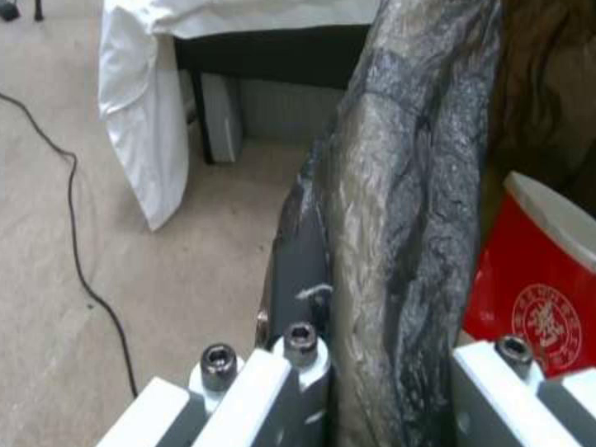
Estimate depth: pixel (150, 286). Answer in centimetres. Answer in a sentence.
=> Pixel (150, 286) is at a depth of 68.4 cm.
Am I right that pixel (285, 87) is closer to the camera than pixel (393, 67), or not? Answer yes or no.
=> No
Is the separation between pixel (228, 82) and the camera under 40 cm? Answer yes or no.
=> No
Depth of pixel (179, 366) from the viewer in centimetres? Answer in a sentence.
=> Seen from the camera, pixel (179, 366) lies at a depth of 59.4 cm.
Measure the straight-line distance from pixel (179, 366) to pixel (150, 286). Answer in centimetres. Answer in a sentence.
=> The distance separating pixel (179, 366) and pixel (150, 286) is roughly 14.2 cm.
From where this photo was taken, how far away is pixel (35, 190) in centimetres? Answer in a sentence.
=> The image puts pixel (35, 190) at a depth of 83.9 cm.
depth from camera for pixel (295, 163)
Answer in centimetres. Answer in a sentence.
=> Along the camera's viewing axis, pixel (295, 163) is 87.3 cm out.
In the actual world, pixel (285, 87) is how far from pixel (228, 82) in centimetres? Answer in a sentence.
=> The distance from pixel (285, 87) to pixel (228, 82) is 12.3 cm.
